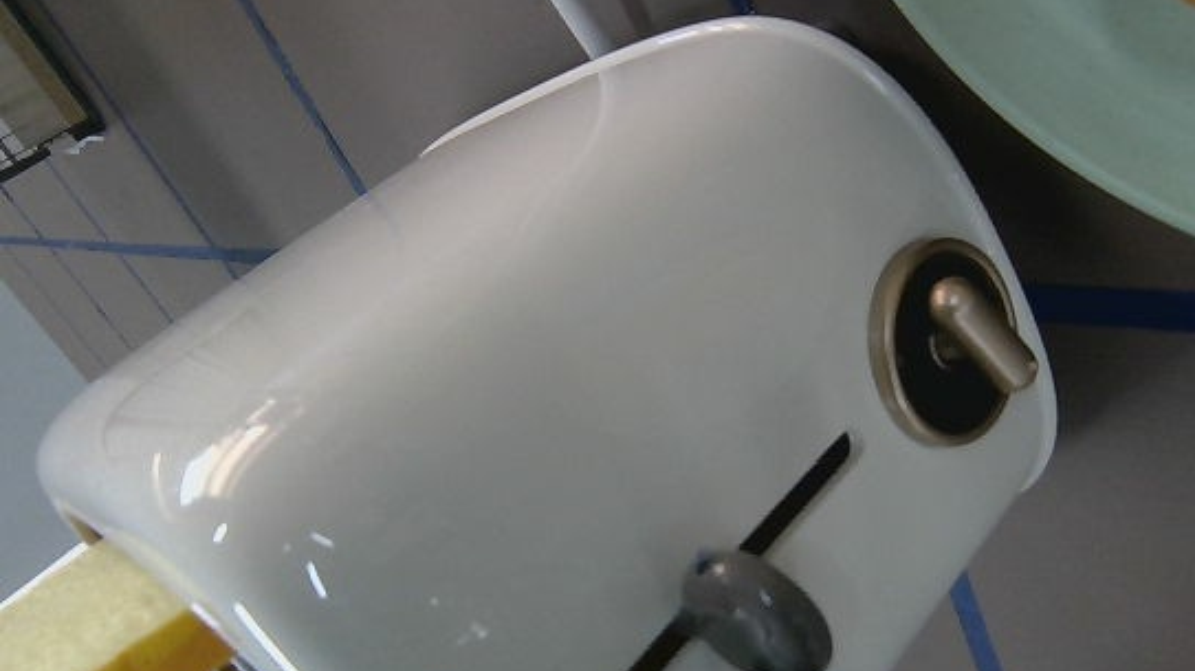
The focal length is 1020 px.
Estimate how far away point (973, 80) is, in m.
0.166
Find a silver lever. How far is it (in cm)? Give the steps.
Pixel: (960, 311)
Opposite edges: (935, 285), (1028, 382)
Size in the image = sqrt((1028 - 935)^2 + (382 - 285)^2) = 134 px
True size ≈ 2.5 cm
Distance from the camera = focal length * true size / size in the image = 1020 * 2.5 / 134 = 19.0 cm
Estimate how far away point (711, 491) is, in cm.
16.7
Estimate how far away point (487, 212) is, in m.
0.175
